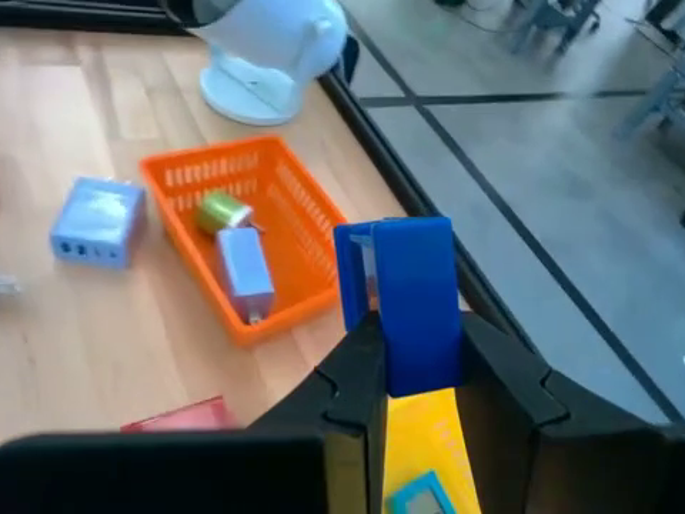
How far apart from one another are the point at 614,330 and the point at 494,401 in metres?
1.904

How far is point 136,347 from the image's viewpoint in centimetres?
30.9

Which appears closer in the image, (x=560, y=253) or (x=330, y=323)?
(x=330, y=323)

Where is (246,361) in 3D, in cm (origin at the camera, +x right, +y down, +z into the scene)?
(-6.5, 7.2, 32.3)

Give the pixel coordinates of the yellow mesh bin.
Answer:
(417,443)

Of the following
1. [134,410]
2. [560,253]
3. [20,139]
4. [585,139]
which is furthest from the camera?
[585,139]

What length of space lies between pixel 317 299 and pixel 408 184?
208 mm

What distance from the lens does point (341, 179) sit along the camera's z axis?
46.5cm

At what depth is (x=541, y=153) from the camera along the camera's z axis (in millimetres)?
2322

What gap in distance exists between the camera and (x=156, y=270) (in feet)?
1.140

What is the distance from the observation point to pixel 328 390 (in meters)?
0.068

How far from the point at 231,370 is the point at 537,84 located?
3.066 meters

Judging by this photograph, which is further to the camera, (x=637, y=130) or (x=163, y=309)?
(x=637, y=130)

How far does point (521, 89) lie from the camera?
271.8 centimetres

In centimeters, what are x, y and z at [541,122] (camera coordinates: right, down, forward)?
(113.2, -76.6, 253.4)

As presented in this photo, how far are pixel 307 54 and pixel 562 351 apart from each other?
1.451 meters

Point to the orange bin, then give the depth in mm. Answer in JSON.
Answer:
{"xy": [234, 214], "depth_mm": 354}

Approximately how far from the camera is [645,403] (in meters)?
1.492

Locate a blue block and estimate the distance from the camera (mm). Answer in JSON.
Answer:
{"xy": [401, 286], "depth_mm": 90}

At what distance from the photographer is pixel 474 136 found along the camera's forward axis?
7.318ft
